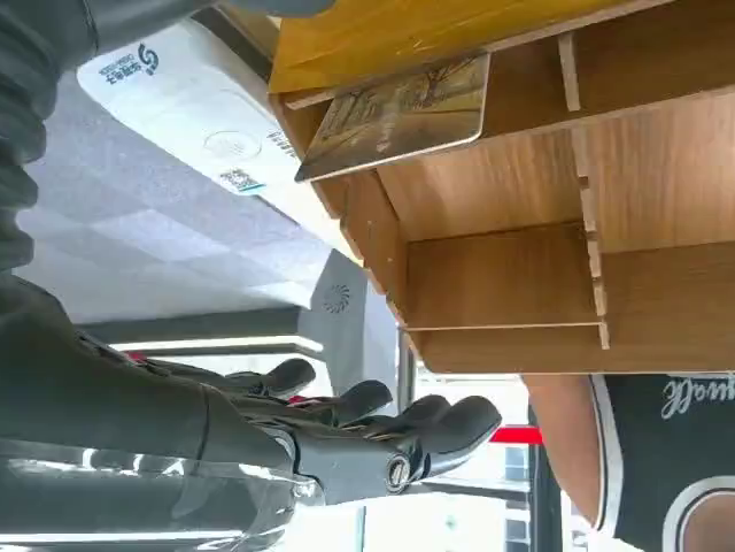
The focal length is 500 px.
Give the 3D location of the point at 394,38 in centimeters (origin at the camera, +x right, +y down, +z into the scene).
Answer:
(0.9, -7.8, 16.3)

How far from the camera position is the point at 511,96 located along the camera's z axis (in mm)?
172

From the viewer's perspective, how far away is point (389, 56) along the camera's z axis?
0.532ft

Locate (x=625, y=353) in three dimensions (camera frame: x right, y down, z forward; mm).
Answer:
(124, 37, 238)

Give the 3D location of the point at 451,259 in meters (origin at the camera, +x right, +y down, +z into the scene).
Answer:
(0.046, -0.009, 0.270)

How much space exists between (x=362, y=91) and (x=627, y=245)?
0.17 m

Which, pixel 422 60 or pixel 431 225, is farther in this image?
pixel 431 225

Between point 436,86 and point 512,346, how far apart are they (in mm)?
159

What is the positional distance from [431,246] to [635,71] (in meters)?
0.14

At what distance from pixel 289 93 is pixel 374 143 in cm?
5.8

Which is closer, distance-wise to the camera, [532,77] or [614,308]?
[532,77]

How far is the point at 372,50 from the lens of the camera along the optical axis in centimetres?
16.6

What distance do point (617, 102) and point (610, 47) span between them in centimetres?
2.3

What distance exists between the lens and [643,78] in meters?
0.15

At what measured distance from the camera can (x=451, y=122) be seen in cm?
13.1

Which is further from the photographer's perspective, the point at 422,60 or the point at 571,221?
the point at 571,221

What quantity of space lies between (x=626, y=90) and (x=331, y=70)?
9.6 centimetres

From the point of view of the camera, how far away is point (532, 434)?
5.114 feet

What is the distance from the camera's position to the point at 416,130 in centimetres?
13.6

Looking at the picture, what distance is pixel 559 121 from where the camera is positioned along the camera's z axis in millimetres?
160

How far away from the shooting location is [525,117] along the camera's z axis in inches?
6.53
